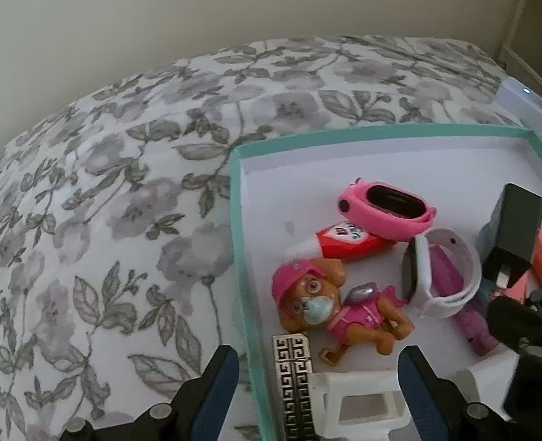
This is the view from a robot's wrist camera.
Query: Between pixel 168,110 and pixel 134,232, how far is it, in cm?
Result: 16.6 cm.
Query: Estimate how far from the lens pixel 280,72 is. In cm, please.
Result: 34.4 cm.
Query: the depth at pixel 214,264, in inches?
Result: 8.4 in.
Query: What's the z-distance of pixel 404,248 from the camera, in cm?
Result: 19.5 cm.
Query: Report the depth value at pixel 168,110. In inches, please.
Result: 13.1 in.
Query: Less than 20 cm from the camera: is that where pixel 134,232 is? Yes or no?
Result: No.
